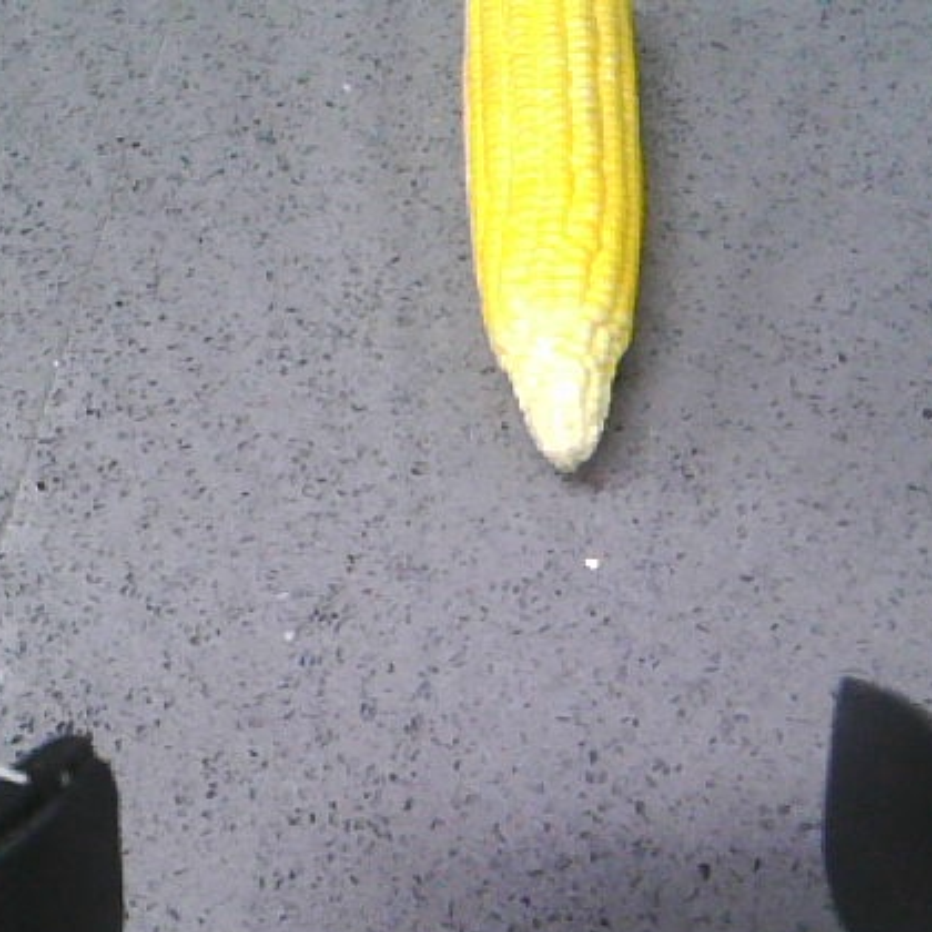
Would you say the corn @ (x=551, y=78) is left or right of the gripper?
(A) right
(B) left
A
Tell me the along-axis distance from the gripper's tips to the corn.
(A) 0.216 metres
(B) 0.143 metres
A
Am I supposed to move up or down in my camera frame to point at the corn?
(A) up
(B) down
A
